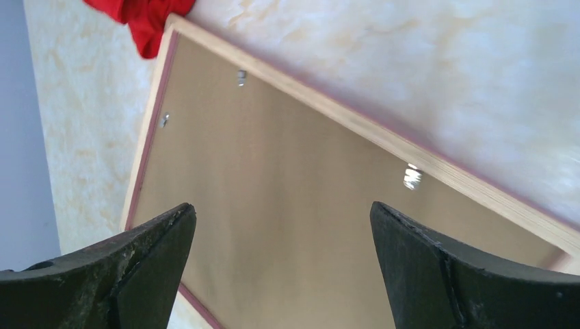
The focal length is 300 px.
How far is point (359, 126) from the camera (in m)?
0.26
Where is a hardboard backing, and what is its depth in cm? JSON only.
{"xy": [280, 176], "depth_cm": 31.4}
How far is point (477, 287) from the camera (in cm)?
6.6
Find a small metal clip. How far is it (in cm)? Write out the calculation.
Position in the image: (414, 174)
Opposite edges: (408, 187), (416, 167)
Apparent size = sqrt((416 - 408)^2 + (187 - 167)^2) = 22 px
True size ≈ 1.8 cm
Distance = focal length * true size / apparent size = 300 * 1.8 / 22 = 24.5 cm
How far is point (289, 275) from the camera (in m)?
0.33
